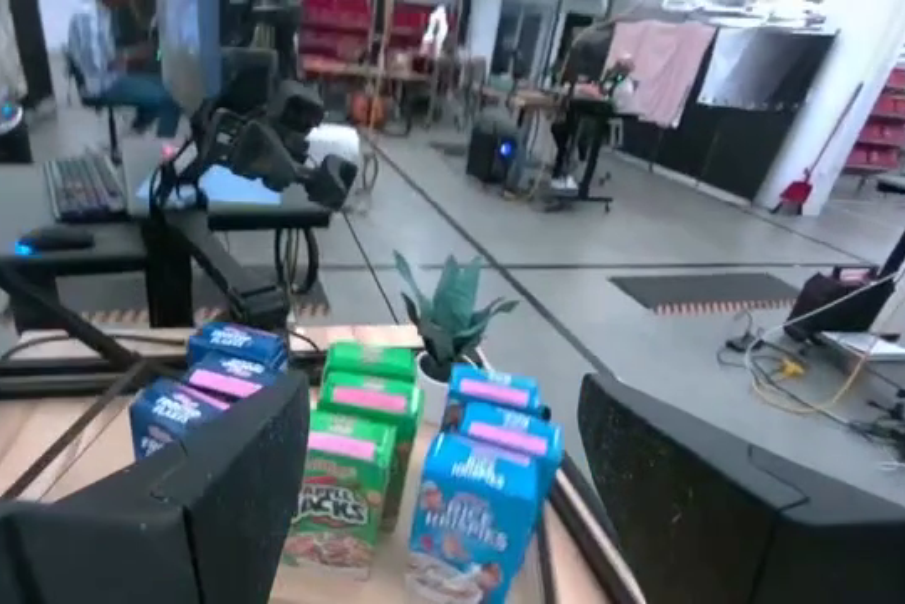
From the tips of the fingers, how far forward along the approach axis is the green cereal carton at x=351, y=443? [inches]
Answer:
8.6 in
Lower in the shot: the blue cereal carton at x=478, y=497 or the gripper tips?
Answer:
the blue cereal carton at x=478, y=497
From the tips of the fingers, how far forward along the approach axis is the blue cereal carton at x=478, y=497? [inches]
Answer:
7.7 in
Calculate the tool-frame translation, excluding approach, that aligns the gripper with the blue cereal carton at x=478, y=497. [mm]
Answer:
right by 45 mm, down by 189 mm
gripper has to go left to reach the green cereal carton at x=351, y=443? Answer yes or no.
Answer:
yes
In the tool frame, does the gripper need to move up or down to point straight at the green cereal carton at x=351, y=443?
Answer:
down
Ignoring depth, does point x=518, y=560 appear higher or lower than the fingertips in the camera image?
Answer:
lower
